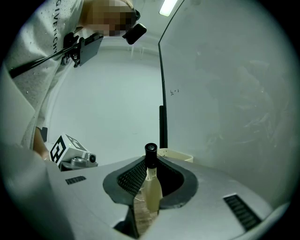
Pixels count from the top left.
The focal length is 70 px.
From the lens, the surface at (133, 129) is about 117.0 cm away.
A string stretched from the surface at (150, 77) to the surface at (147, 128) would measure 113.1 cm.
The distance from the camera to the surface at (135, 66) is 142.4 cm.
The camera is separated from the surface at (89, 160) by 12.4 cm.
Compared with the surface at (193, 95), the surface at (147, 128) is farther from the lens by 108.1 cm.
